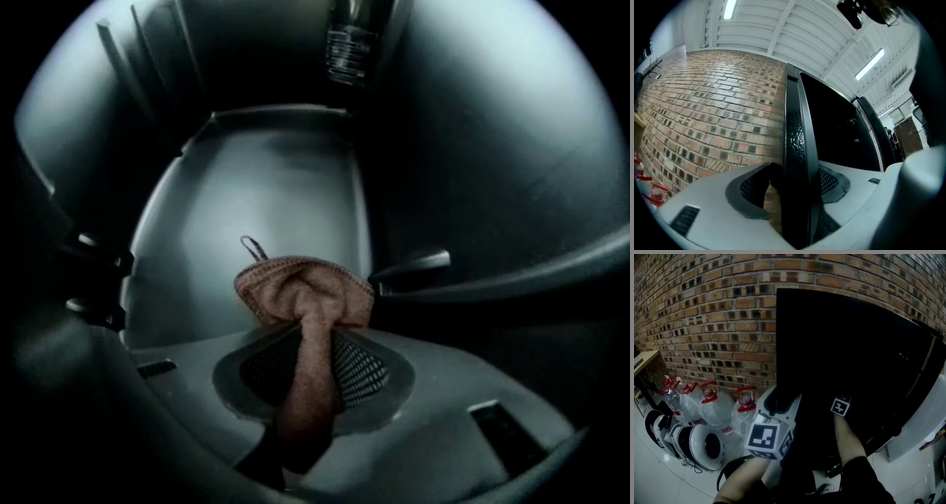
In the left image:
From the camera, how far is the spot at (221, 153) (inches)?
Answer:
Estimated at 7 in.
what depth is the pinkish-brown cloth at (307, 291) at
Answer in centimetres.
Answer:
Roughly 11 cm.
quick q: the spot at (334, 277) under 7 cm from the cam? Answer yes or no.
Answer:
no
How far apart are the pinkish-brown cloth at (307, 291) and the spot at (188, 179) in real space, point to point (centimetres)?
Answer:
The distance is about 22 cm.
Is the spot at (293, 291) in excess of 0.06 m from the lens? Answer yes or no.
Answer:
yes
